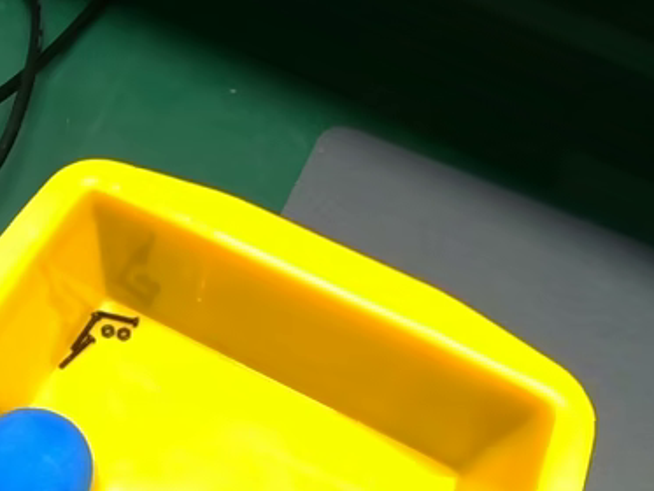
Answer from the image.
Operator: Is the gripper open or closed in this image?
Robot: It cannot be determined.
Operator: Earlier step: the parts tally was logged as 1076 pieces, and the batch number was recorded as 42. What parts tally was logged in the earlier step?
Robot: The parts tally was logged as 1076 pieces.
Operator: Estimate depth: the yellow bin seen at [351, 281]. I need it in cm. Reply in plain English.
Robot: The depth is 17.9 cm.
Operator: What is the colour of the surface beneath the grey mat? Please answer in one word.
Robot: Green
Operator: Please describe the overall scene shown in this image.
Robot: A yellow bin holding a few small dark screws and two small ring-shaped pieces rests on a work surface, partly over a grey mat. A rounded blue object is visible at the lower left edge, and black cables lie at the upper left. The upper right of the image is in deep shadow.
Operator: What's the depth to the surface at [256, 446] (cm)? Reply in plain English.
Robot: I'd estimate 19.8 cm.
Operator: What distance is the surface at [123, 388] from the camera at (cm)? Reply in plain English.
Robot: I'd estimate 19.9 cm.
